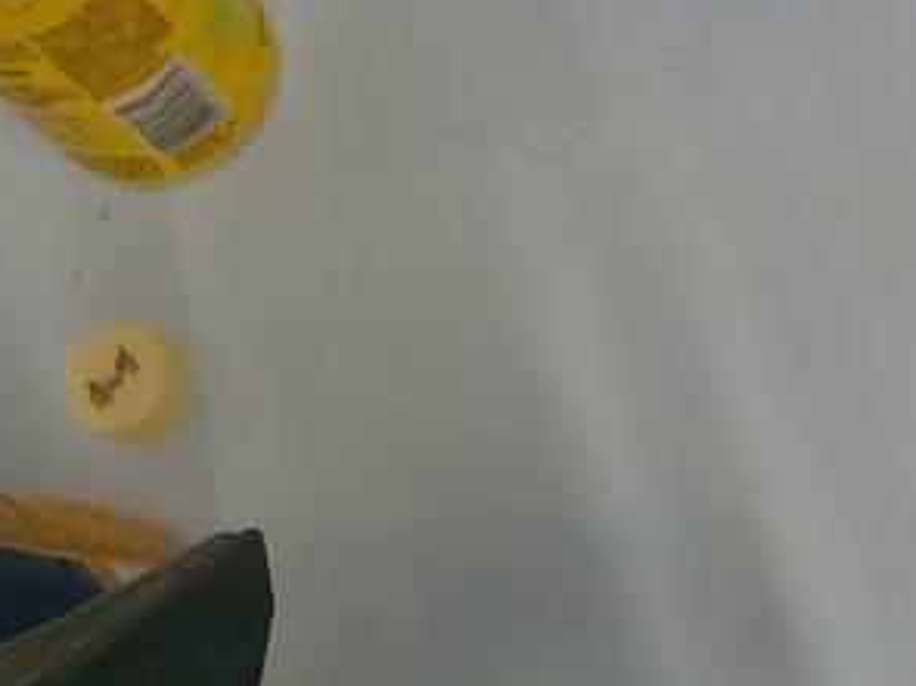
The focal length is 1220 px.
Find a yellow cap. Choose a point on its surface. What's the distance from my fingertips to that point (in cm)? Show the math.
Where the fingertips would meet: at (615, 564), depth: about 14.9 cm
Yellow cap: at (125, 374), depth: about 30.9 cm
Ahead = object depth - fingertip depth = 30.9 - 14.9 = 16.0 cm
Right of the fingertips: about -12.7 cm
Down from the fingertips: about -3.0 cm
Distance = sqrt(ahead^2 + right^2 + down^2) = sqrt(16.0^2 + (-12.7)^2 + (-3.0)^2) = 20.6 cm
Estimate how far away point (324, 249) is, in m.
0.321
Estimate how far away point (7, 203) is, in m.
0.337
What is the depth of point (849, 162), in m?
0.309
